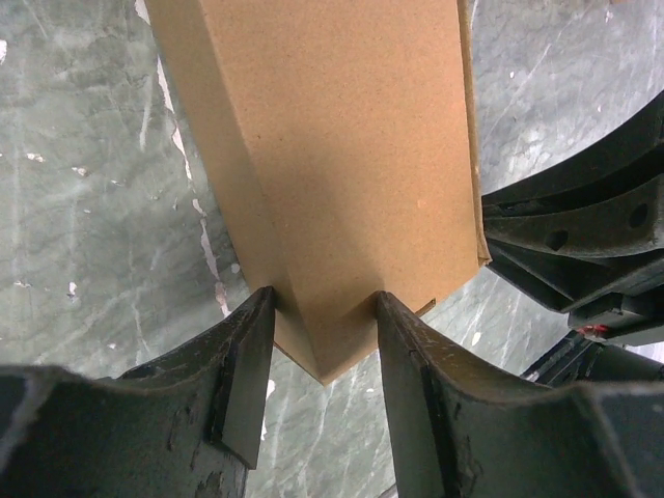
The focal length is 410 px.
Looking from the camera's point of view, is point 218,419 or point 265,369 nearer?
point 218,419

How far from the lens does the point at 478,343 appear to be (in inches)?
11.95

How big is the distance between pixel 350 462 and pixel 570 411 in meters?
0.240

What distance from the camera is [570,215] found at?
149mm

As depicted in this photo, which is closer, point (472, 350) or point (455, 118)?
point (455, 118)

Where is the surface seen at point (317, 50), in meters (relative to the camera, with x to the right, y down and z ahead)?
(-0.004, -0.056, 0.113)

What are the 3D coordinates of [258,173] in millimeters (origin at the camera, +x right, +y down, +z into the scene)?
(-20, -21, 112)

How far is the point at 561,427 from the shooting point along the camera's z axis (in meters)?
0.038

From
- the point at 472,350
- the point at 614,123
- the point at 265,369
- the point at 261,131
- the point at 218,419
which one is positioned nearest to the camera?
the point at 218,419

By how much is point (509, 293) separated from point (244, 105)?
273 mm

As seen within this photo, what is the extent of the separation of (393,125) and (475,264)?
8.0 centimetres

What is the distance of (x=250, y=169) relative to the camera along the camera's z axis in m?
0.112

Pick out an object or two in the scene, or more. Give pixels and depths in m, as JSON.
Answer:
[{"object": "box", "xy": [342, 135], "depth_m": 0.124}]

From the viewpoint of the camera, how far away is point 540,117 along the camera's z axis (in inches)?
11.10

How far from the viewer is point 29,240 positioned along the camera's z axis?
12.7 cm

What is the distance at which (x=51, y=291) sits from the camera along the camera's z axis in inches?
5.25

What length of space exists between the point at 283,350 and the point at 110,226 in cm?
7.9

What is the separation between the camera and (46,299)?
13.3 centimetres
